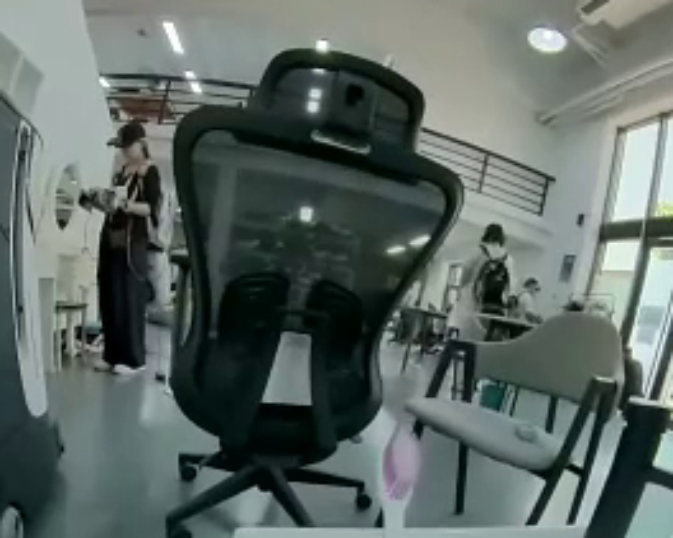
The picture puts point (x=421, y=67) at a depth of 6.0 m.
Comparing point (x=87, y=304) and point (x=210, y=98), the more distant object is point (x=210, y=98).
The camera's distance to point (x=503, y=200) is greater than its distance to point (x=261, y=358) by 5.3 m.
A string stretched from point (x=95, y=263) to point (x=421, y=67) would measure 5.3 m.
